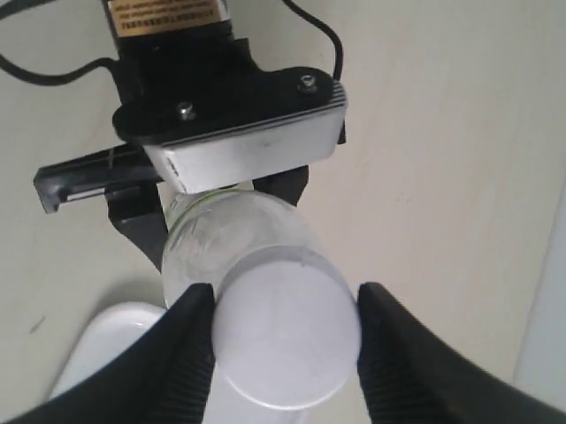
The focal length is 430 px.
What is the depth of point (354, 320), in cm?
10.1
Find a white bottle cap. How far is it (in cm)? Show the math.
Pixel: (287, 333)
Edges: (213, 328), (359, 328)
Apparent span = 359 - 213 = 146 px
Physical span ≈ 3.4 cm
Depth = focal length * physical span / apparent span = 430 * 3.4 / 146 = 10.0 cm
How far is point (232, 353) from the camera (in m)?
0.082
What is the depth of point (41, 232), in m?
0.291
